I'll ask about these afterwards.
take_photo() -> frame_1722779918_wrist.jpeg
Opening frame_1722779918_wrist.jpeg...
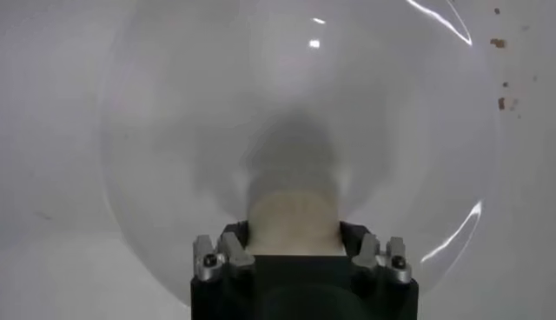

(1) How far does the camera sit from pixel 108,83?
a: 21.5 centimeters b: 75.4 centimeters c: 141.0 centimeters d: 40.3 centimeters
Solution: a
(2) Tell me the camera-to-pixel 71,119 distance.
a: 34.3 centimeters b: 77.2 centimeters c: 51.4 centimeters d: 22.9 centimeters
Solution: d
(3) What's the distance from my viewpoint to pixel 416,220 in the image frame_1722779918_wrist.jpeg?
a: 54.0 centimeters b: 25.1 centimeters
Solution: b
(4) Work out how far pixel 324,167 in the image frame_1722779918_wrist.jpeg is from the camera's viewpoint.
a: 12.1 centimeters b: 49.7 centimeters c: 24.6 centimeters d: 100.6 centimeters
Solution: c
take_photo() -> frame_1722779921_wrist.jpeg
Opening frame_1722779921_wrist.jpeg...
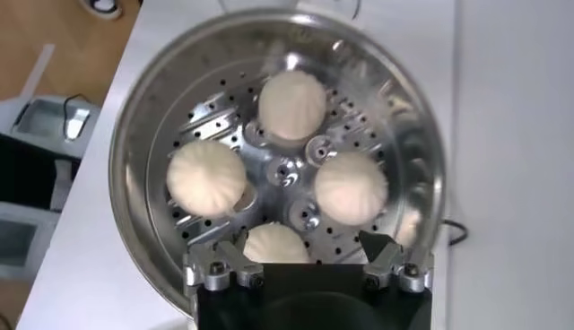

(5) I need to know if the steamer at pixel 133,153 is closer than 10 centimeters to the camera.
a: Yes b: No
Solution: b
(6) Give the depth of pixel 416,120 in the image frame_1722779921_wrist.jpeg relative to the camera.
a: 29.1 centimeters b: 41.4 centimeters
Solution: a
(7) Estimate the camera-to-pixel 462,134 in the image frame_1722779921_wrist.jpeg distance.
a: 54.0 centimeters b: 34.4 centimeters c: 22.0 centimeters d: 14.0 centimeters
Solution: a
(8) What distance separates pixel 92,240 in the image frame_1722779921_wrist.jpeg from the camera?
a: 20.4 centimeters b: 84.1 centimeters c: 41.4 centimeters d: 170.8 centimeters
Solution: c
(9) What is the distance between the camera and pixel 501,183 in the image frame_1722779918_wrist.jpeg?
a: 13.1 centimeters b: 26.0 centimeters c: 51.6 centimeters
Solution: b
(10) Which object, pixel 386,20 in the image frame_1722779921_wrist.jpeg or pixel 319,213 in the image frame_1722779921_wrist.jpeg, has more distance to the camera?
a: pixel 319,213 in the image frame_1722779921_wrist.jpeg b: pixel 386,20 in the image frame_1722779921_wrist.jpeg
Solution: b
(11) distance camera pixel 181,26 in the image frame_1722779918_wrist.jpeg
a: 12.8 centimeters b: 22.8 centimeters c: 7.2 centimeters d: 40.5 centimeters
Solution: b
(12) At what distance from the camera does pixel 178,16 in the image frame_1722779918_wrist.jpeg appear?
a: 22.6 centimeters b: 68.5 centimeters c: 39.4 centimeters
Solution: a
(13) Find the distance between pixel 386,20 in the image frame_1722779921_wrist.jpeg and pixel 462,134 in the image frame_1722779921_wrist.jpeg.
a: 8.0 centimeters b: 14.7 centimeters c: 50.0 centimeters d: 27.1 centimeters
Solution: d
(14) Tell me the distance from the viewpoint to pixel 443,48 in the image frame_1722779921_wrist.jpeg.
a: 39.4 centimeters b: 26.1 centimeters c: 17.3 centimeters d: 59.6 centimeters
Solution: d
